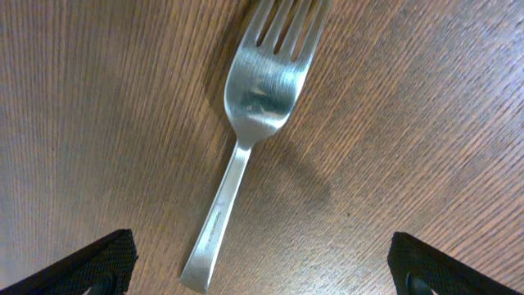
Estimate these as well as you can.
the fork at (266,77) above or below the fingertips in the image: above
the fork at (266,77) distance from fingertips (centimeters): 6.0
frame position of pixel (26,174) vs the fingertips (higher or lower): higher
